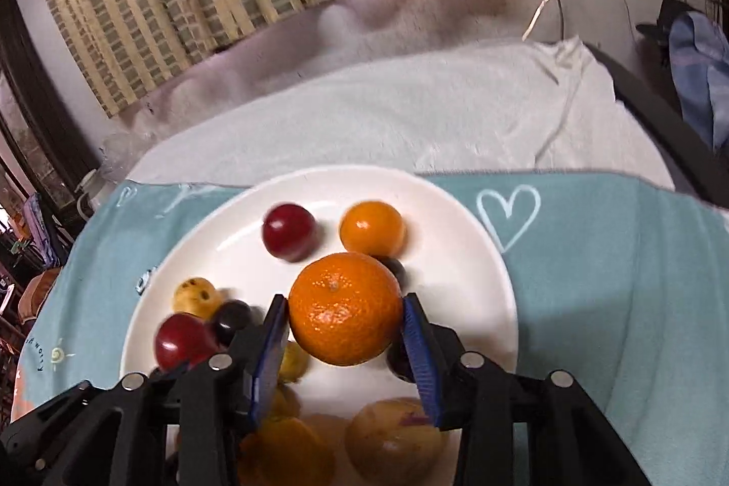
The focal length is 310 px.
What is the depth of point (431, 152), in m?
0.235
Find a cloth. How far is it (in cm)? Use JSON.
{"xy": [482, 106], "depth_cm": 27.3}
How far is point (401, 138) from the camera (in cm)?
28.3
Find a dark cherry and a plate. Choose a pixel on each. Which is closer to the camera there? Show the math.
Dark cherry: at (288, 227), depth ≈ 20.2 cm
Plate: at (451, 259), depth ≈ 16.3 cm
Comparison: 16.3 < 20.2
Answer: plate
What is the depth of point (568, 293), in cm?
12.4
